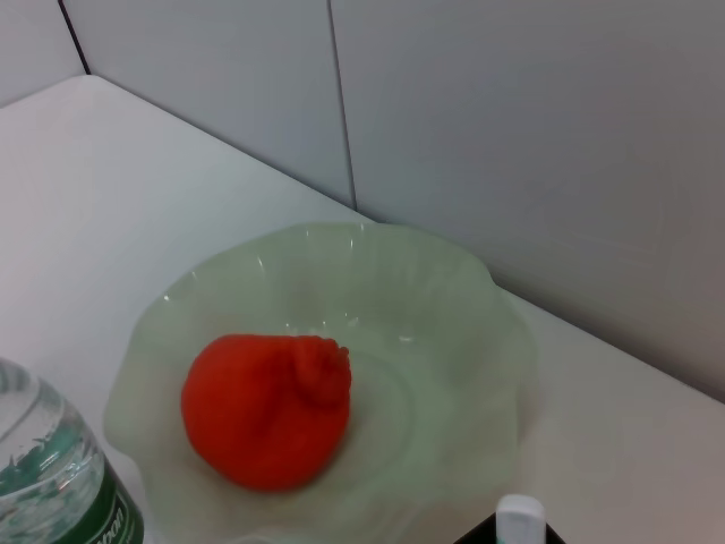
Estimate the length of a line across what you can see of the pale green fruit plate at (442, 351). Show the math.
Actual size ≈ 20.6 cm
Edges: (114, 383), (520, 383)
Size in the image = 520 - 114 = 406 px
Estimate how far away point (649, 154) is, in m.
0.329
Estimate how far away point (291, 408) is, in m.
0.347
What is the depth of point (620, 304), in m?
0.398
